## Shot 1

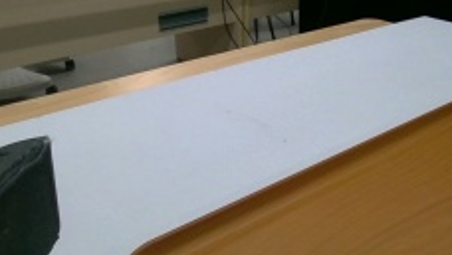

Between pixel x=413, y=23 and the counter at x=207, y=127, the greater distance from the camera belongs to pixel x=413, y=23.
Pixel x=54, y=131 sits 0.371 meters from the camera.
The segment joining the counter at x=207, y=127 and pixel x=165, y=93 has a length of 0.085 meters.
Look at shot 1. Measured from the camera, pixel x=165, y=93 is 0.439 meters away.
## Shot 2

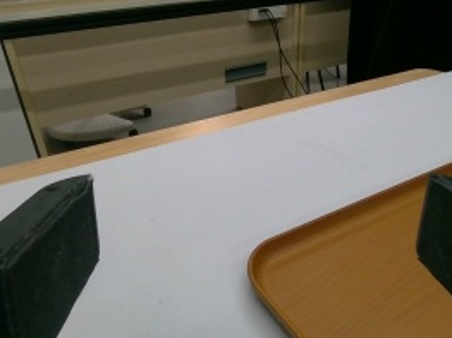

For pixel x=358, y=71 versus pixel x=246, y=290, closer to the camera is pixel x=246, y=290.
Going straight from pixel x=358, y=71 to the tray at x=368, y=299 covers 1.457 meters.
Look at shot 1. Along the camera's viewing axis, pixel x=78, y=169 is 0.320 meters out.
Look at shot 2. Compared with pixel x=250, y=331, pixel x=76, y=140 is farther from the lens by 1.585 meters.
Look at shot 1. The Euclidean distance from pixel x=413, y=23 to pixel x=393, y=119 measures 0.344 meters.
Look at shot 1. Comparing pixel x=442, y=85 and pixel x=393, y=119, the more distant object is pixel x=442, y=85.
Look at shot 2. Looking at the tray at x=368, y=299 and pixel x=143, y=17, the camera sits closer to the tray at x=368, y=299.
